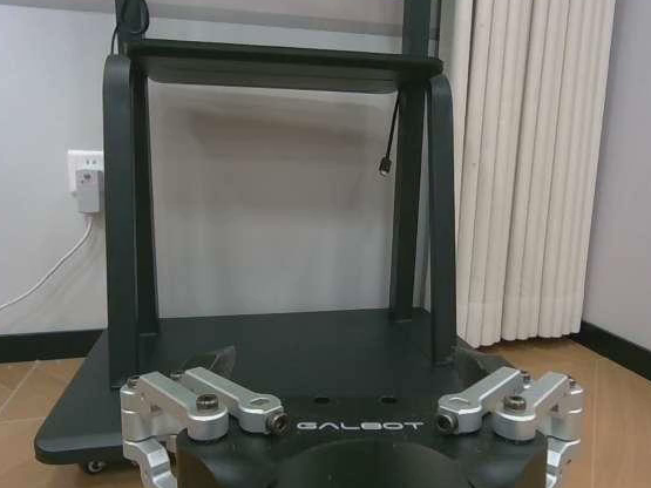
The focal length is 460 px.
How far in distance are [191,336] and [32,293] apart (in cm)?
35.4

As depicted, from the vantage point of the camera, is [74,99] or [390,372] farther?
[74,99]

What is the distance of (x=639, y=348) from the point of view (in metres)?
0.97

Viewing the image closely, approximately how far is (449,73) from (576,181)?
37.9 cm

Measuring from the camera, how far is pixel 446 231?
78.3 centimetres

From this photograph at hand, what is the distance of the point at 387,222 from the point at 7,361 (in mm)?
873

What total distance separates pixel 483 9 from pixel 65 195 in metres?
0.90

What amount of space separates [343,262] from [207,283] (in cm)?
31.4

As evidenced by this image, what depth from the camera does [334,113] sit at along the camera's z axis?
1.01m

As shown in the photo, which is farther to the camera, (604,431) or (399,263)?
(399,263)

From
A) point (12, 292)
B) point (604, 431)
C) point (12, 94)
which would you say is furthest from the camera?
point (12, 292)

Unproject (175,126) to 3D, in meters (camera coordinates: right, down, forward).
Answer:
(-0.306, -0.241, 0.936)

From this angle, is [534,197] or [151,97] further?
[534,197]

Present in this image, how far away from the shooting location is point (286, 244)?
1.04 metres

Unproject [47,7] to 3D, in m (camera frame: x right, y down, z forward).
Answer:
(-0.513, -0.437, 0.841)

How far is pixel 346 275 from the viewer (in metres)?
1.09

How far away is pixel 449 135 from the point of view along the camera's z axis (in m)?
0.79

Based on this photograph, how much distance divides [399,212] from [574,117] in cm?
43.5

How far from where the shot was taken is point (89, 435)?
57.7 cm

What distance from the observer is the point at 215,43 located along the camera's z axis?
65.0 cm

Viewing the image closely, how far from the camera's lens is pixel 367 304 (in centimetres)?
111.7

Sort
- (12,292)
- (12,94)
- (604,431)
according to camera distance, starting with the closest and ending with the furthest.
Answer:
1. (604,431)
2. (12,94)
3. (12,292)

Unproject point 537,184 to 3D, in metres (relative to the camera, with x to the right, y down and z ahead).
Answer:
(0.460, -0.128, 0.992)
